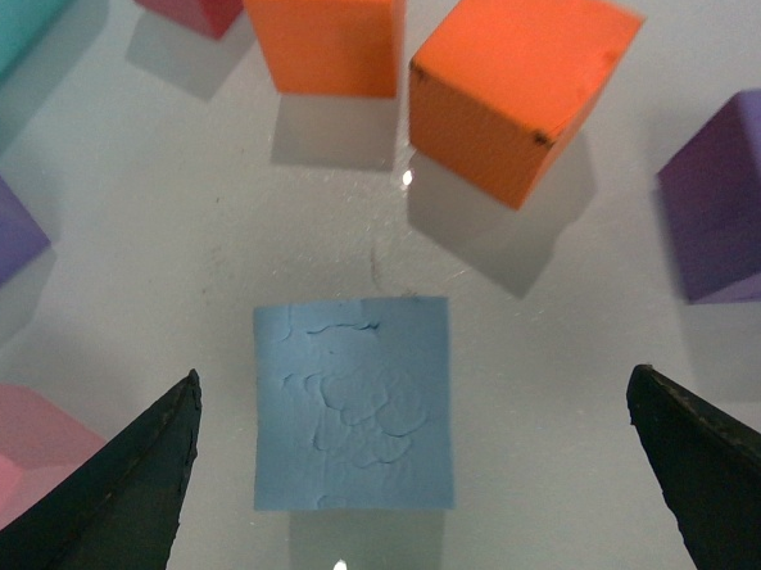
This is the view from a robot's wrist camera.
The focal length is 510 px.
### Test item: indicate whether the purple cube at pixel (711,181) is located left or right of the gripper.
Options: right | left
right

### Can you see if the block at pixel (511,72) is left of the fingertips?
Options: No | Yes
No

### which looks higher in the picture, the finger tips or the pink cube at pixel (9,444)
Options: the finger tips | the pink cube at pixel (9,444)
the finger tips

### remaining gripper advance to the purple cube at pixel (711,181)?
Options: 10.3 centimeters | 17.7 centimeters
10.3 centimeters

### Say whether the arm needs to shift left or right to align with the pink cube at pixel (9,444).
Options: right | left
left

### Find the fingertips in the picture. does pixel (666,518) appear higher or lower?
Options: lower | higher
lower

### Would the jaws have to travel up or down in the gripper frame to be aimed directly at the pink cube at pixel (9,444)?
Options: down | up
down

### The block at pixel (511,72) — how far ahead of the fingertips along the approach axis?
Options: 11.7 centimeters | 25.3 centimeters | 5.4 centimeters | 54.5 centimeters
11.7 centimeters

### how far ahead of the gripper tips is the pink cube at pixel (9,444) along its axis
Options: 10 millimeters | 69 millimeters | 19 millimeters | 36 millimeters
36 millimeters

